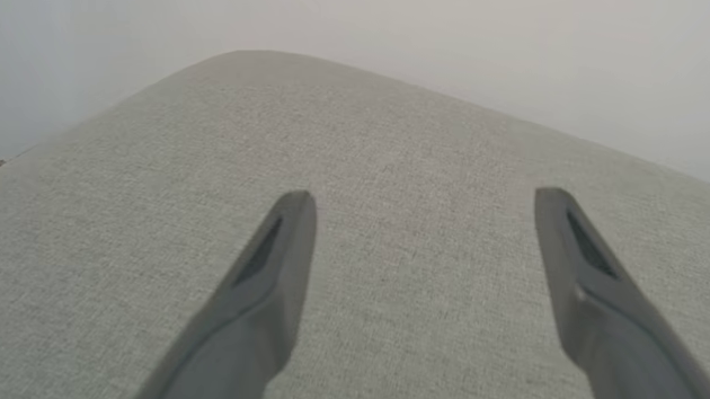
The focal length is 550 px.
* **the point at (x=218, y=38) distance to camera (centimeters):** 76
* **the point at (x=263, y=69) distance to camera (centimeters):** 49
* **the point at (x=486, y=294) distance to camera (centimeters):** 29
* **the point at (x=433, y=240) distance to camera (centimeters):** 32
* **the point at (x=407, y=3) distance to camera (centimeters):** 64
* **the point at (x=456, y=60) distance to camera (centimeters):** 66
